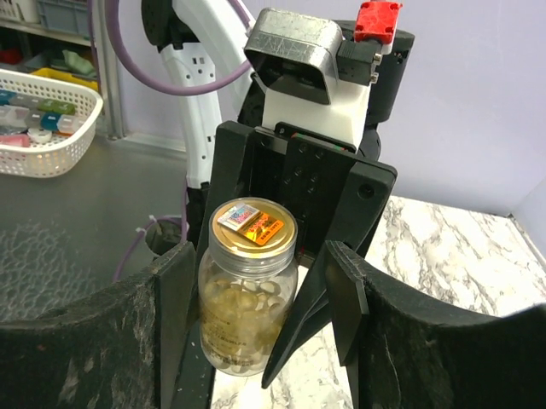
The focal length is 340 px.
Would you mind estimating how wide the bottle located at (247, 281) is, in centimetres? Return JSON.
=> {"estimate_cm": 4.7}
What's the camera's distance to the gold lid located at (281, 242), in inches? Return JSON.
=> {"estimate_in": 5.7}
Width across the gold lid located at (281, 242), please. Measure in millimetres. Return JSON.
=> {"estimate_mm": 38}
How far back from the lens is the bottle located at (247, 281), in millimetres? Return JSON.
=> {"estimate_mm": 147}
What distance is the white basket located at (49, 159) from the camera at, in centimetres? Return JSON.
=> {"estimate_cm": 58.3}
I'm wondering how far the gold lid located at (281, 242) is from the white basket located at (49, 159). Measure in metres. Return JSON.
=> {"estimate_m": 0.600}
